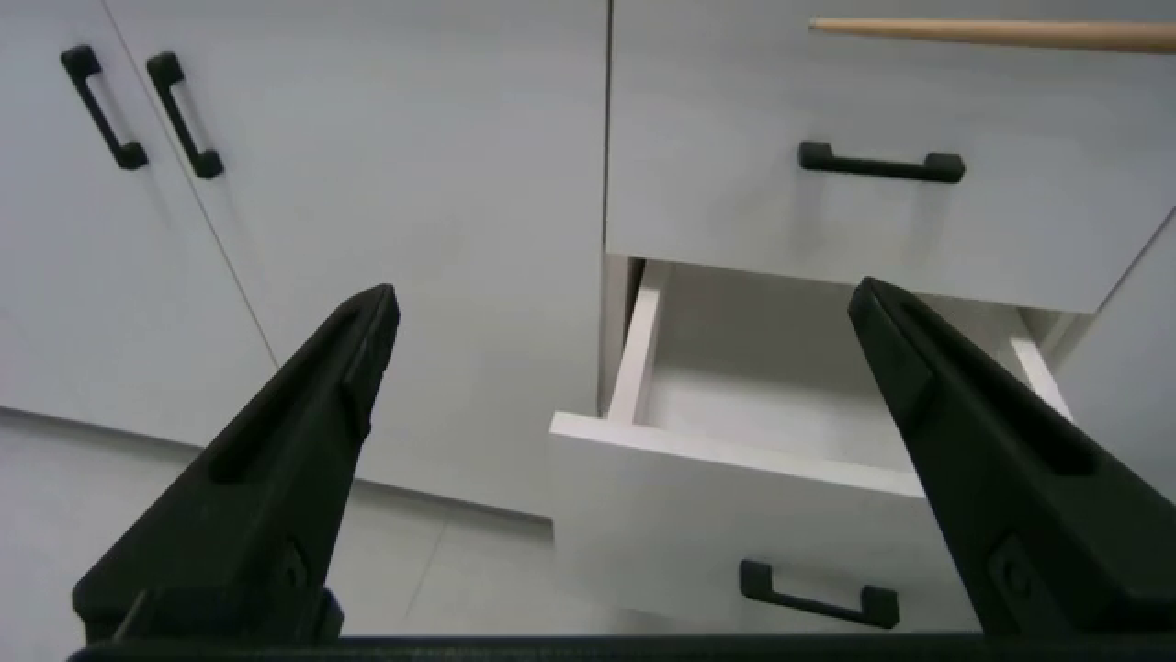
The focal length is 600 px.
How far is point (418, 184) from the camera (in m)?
0.498
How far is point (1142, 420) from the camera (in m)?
0.505
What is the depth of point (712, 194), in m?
0.451
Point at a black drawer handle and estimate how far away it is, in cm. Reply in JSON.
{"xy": [941, 168], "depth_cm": 38.8}
